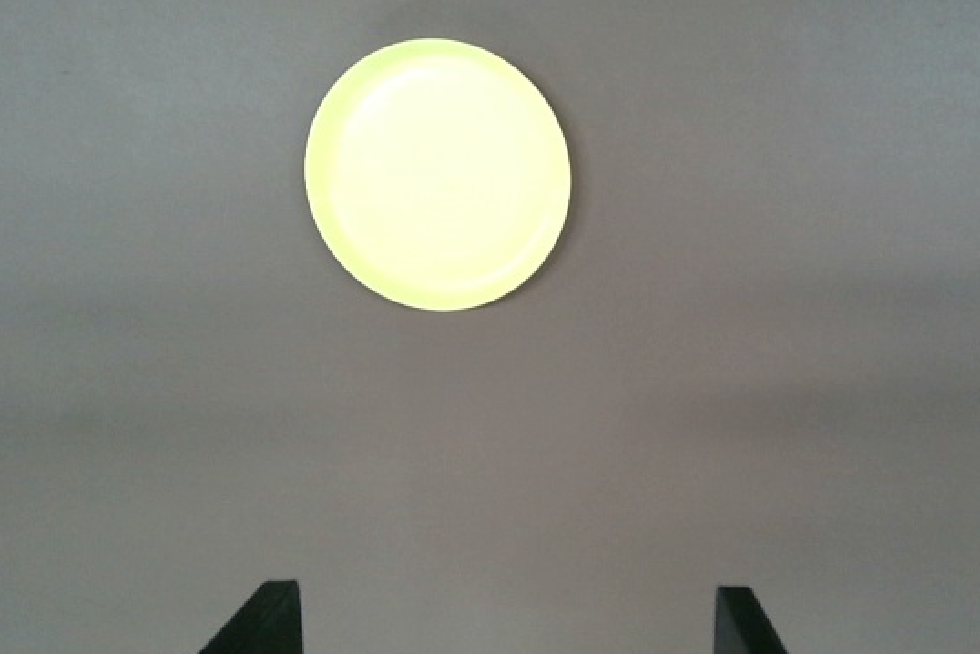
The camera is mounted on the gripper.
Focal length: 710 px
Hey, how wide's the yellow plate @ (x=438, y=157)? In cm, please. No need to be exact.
That'd be about 18 cm.
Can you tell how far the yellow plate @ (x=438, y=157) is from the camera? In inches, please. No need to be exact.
20 in.
